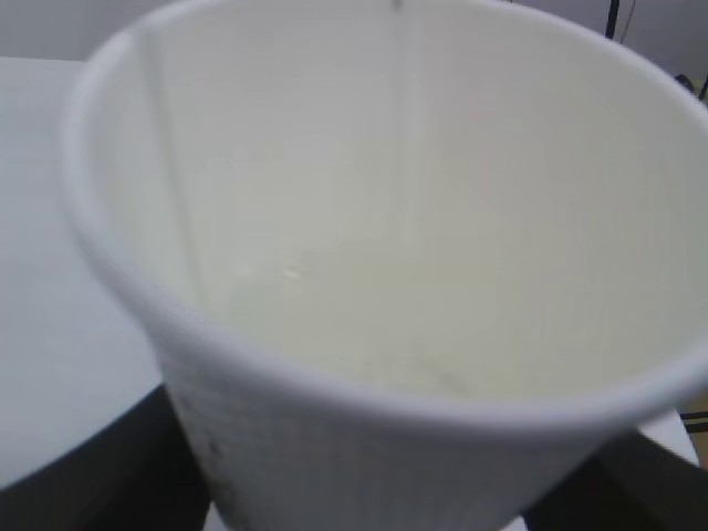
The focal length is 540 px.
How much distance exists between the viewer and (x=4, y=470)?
20.5 centimetres

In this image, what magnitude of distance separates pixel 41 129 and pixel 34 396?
0.264 metres

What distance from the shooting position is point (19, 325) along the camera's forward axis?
26.3 centimetres

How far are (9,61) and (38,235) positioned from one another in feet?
1.011

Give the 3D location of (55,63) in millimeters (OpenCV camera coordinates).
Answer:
(-287, -177, 527)

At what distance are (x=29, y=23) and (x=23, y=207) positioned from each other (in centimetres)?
31.4

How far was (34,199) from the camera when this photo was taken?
0.346 meters

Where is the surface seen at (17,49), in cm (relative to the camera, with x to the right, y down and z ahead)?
(-34.4, -20.2, 55.9)

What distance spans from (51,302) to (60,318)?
0.013 m

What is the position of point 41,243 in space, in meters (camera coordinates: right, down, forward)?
(-0.178, -0.002, 0.312)

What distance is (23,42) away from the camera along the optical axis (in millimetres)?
557

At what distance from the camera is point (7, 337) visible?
25.6 centimetres

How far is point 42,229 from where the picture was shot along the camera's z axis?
0.323 m

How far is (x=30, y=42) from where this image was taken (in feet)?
1.833

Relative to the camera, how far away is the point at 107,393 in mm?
236

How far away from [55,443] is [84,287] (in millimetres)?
93

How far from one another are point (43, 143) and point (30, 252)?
0.136 m

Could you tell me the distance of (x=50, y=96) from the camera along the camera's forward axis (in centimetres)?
46.8
